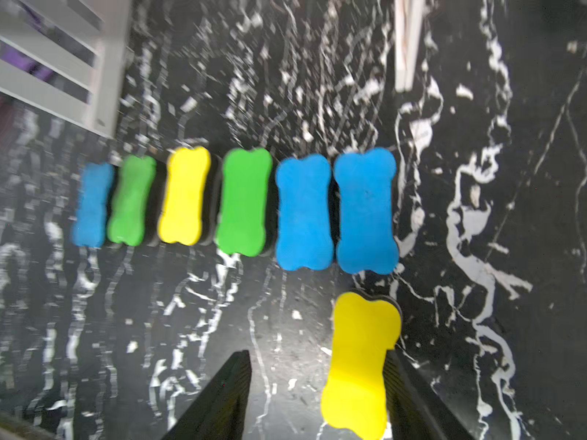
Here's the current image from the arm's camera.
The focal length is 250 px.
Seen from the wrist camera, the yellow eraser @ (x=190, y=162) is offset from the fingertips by 10.2 cm left.
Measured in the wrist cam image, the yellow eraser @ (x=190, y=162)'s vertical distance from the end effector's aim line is 4.1 cm up.
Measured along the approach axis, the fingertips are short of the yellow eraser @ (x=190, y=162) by 13.0 cm.
